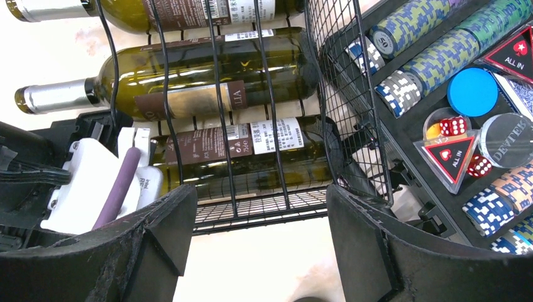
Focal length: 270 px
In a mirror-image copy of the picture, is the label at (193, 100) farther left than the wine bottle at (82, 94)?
Yes.
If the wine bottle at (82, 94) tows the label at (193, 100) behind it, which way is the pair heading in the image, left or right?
Left.
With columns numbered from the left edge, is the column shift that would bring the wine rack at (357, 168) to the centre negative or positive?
Negative.
